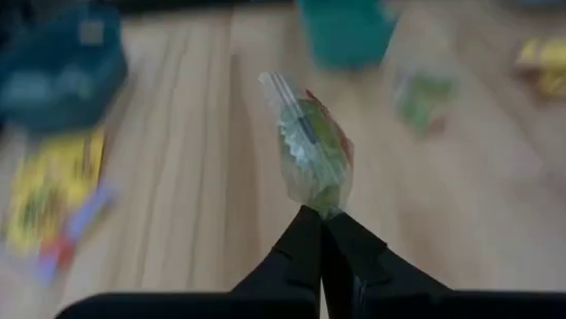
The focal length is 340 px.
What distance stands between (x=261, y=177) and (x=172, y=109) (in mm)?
140

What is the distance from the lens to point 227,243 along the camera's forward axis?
25.6 cm

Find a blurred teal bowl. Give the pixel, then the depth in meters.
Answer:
(52, 71), 0.395 meters

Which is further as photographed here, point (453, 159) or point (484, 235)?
point (453, 159)

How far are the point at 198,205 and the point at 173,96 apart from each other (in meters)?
0.157

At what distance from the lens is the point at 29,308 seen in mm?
233

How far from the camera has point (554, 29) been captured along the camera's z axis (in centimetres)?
41.9

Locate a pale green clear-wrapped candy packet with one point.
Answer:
(311, 154)

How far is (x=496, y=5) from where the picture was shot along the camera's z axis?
468 millimetres

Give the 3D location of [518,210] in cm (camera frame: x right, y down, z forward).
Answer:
(18.3, 3.9, 25.8)

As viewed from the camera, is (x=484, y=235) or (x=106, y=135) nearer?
(x=484, y=235)

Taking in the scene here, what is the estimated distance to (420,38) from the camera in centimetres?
42.4

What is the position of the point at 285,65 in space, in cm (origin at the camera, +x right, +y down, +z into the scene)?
(0.2, -11.2, 40.5)

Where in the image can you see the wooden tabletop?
(187,180)

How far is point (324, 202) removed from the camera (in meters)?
0.102

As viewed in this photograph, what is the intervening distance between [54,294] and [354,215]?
0.228m

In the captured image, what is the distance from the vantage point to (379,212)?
26.5cm

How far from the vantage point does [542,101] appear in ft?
1.104

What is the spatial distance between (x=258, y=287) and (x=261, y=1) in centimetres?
52.4

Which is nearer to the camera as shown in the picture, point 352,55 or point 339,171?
point 339,171

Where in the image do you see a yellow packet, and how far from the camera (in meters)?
(52,196), 0.283 meters
